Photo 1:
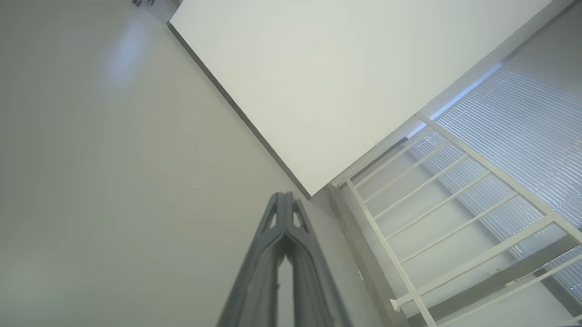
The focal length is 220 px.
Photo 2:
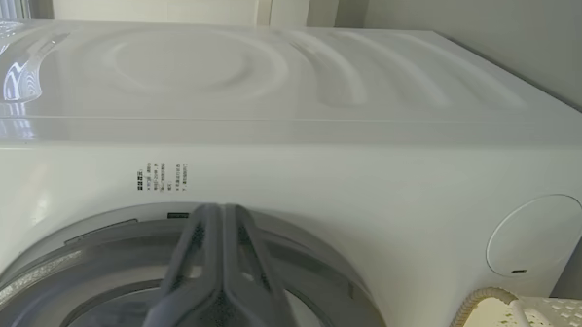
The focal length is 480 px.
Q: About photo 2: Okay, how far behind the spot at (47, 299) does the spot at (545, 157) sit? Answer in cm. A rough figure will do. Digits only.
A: 7
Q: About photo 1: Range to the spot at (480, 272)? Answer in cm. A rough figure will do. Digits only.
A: 99
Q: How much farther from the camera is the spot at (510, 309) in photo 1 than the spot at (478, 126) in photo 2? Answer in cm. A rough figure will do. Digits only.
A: 38
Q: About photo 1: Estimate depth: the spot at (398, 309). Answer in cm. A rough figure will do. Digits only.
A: 109
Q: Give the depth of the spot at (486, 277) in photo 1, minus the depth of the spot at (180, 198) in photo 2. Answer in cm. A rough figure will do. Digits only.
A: 54
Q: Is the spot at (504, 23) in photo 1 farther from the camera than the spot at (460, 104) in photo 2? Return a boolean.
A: True
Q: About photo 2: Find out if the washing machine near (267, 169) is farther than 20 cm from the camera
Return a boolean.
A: True
